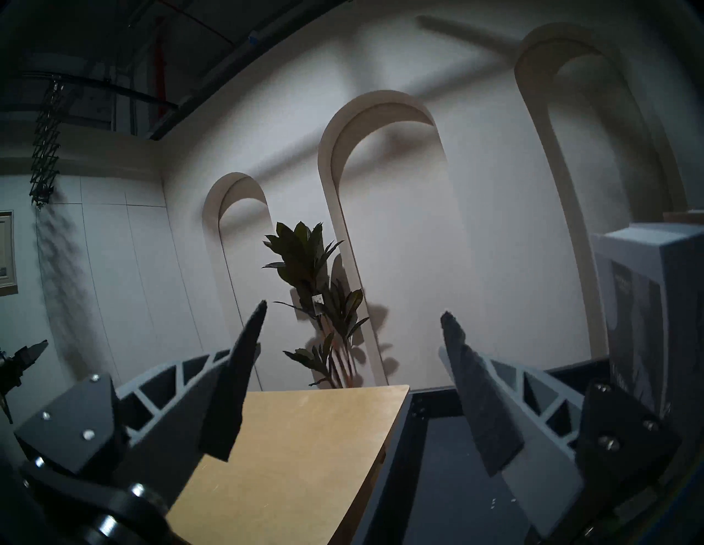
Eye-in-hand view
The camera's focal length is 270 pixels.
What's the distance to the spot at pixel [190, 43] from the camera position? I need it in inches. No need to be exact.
Depth: 119in.

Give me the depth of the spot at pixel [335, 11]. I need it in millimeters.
Its depth is about 1598mm.

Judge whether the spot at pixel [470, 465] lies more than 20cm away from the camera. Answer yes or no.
yes

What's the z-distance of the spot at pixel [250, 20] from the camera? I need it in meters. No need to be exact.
Close to 2.95m.

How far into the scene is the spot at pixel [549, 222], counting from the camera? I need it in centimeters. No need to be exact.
The spot at pixel [549, 222] sits about 126cm away.

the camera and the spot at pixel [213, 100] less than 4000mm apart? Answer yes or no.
yes

